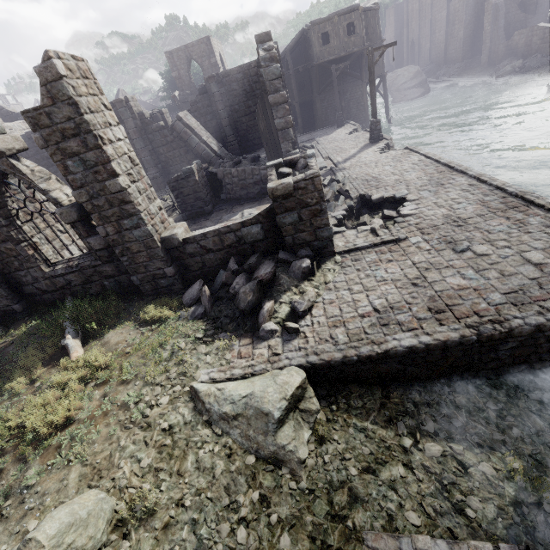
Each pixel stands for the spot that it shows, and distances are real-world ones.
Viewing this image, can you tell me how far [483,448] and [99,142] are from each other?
31.0 ft

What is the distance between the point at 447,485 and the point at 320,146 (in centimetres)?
2093

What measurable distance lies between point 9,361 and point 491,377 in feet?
36.3

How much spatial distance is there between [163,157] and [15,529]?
2078cm

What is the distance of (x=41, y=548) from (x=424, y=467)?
15.9 ft

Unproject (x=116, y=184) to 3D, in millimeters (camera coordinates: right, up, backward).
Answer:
(-3849, 2201, -6676)

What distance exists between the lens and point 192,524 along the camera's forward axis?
3.51 m

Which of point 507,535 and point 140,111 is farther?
point 140,111

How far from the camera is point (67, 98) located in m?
5.77

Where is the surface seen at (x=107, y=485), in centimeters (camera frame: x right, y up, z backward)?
(-243, -307, -400)

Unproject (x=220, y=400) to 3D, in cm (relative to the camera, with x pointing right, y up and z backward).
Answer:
(-93, -214, -467)

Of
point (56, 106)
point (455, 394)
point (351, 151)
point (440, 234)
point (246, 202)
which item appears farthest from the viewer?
point (351, 151)

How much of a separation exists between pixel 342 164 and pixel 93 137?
1222cm

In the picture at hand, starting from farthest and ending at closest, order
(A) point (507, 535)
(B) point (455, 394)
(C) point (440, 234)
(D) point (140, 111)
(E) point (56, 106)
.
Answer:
(D) point (140, 111) > (C) point (440, 234) > (E) point (56, 106) > (B) point (455, 394) > (A) point (507, 535)

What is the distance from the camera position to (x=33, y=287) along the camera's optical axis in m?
8.83

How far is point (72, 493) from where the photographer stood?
3980 mm

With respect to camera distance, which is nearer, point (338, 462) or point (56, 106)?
point (338, 462)

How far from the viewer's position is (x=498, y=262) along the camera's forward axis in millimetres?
5988

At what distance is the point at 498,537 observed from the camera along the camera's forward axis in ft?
11.5

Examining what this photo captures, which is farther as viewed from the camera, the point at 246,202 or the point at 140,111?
the point at 140,111

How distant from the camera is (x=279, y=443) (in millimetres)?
4078

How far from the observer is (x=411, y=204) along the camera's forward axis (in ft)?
30.1

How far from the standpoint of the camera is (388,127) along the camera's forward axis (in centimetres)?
2870
